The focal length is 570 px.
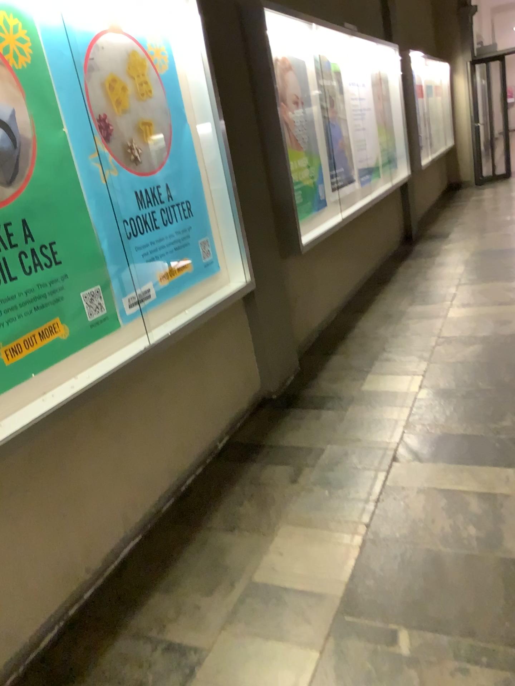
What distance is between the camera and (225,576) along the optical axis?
205 centimetres

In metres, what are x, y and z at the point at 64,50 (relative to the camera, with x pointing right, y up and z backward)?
(-0.67, 1.00, -2.00)

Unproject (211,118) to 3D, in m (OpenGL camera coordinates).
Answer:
(-0.22, 1.09, -2.85)

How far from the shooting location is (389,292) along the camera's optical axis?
5.00 metres

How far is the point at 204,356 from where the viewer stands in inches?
112

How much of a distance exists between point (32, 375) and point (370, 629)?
1331 millimetres

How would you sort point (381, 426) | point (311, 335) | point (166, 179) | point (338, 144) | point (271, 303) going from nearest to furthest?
point (166, 179), point (381, 426), point (271, 303), point (311, 335), point (338, 144)

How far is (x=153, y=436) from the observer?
97.6 inches

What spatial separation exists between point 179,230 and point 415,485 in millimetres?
1527

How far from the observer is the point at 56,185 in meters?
1.96

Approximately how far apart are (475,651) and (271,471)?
48.6 inches

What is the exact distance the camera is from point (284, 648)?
1.72 metres

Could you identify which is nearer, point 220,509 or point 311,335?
point 220,509

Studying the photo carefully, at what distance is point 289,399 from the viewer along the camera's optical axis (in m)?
3.37

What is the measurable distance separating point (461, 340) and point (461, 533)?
6.42 feet

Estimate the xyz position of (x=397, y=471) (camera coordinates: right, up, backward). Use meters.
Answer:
(0.61, -0.59, -2.47)

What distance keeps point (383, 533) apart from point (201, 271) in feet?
4.82

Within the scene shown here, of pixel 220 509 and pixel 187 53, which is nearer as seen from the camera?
pixel 220 509

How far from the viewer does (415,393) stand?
3152 mm

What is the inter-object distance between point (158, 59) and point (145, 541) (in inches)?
81.8

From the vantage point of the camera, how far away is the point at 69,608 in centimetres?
198

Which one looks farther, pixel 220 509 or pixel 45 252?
pixel 220 509

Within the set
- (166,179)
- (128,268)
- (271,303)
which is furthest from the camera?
(271,303)
